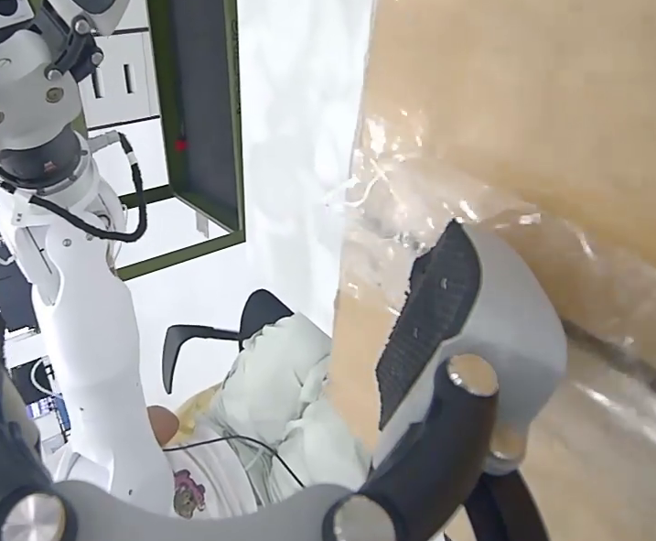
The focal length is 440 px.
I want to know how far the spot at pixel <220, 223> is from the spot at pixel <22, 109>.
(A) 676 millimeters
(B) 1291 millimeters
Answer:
(A)
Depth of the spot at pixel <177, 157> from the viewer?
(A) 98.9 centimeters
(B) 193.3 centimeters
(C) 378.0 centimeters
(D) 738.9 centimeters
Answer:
(A)
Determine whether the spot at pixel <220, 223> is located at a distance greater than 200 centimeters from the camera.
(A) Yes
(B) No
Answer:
(B)
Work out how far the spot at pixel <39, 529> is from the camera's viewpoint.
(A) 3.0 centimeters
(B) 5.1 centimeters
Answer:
(B)
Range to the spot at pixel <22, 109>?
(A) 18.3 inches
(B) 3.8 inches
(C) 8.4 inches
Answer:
(C)
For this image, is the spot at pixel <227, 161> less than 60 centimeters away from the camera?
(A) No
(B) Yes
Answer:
(A)
